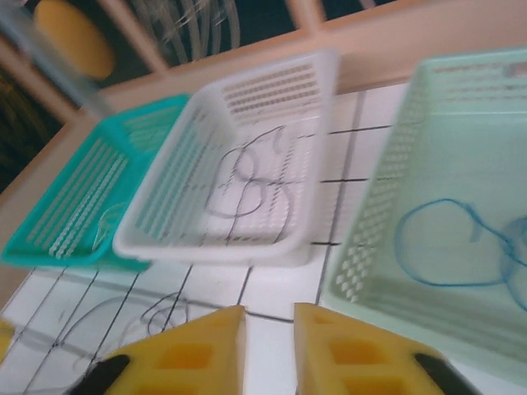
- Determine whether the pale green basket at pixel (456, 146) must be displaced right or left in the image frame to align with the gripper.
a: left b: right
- a
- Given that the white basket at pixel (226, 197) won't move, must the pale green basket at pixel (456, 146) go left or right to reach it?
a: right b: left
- b
